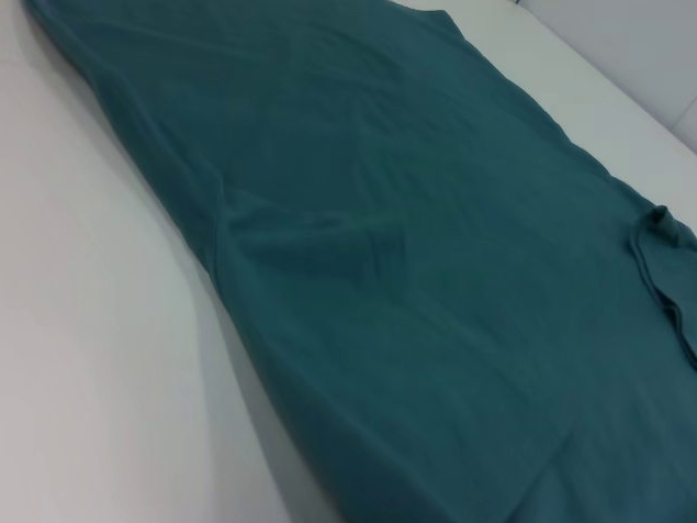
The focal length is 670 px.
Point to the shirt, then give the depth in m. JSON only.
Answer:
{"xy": [436, 274], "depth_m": 0.375}

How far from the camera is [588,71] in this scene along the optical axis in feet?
3.41

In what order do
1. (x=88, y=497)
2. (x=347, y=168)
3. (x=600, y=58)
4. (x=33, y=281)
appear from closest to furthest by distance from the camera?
1. (x=88, y=497)
2. (x=33, y=281)
3. (x=347, y=168)
4. (x=600, y=58)

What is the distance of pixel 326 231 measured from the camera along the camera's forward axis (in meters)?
0.35

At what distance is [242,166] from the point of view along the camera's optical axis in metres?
0.37

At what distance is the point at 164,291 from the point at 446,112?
38.0 cm

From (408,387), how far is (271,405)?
66mm

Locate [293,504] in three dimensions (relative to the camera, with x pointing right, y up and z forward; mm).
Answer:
(-19, -83, 227)

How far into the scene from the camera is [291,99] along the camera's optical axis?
46.6 cm

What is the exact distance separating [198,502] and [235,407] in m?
0.04

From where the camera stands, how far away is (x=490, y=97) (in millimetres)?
682

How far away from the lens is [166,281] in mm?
278

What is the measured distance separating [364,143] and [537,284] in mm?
150

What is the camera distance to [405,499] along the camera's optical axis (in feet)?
0.79

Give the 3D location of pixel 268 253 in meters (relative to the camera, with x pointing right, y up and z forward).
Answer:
(-0.038, 0.004, 0.315)

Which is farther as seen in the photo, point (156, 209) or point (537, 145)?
point (537, 145)

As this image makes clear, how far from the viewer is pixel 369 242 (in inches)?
14.29

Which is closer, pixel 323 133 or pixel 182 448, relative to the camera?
pixel 182 448
